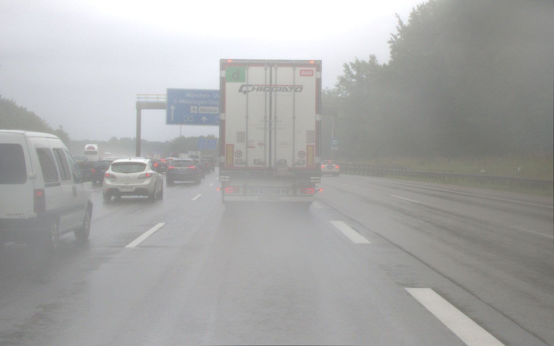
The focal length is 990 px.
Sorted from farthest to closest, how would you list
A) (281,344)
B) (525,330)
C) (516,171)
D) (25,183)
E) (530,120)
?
(530,120), (516,171), (281,344), (25,183), (525,330)

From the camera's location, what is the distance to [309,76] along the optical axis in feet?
81.9

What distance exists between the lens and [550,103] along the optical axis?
2699 inches

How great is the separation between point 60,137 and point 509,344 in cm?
964

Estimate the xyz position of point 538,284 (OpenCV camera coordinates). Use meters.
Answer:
(3.14, 1.37, 11.78)

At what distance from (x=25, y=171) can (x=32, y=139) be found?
1.55 ft

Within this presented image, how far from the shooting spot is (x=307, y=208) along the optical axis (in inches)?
986

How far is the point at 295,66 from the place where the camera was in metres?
25.0

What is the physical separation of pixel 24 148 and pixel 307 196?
12.0m

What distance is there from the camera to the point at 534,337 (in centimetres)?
833

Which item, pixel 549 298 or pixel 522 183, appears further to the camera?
pixel 522 183

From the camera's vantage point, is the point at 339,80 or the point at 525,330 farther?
the point at 339,80

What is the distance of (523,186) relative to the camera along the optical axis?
52584 mm

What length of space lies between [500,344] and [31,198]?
796cm

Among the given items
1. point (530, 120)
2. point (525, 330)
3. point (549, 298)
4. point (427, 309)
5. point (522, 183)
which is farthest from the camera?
point (530, 120)

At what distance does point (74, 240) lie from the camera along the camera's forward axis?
13.9m

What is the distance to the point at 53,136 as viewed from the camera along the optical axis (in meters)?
15.3

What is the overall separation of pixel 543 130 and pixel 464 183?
1659 centimetres

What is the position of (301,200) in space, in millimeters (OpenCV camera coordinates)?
(671, 780, 25044)

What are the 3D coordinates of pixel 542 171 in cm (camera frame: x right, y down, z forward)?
(1490, 9, 5498)

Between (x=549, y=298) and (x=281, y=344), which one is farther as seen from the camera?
(x=281, y=344)

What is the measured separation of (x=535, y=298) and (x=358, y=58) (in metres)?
14.7

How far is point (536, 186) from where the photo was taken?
52841mm
